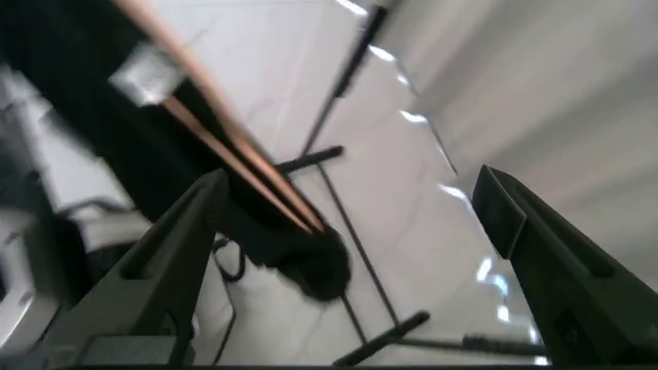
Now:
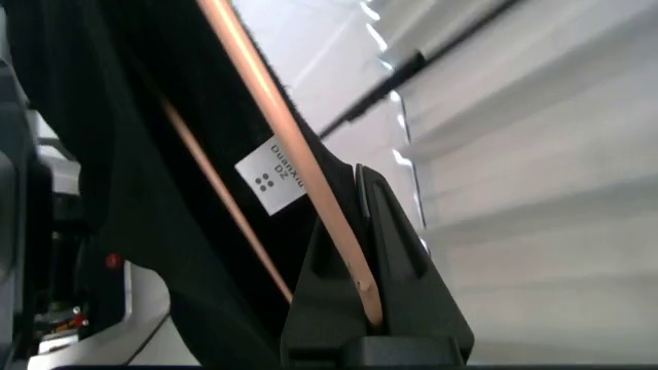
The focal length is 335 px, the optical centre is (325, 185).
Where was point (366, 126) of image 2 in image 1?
[365, 97]
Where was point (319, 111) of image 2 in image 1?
[317, 99]
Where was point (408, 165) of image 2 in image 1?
[423, 121]
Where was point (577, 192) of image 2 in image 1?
[599, 88]
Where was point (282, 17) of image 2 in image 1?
[254, 23]
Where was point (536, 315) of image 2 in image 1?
[595, 227]
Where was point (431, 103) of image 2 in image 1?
[424, 52]
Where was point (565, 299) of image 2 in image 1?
[622, 202]
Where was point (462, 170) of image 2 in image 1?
[475, 107]
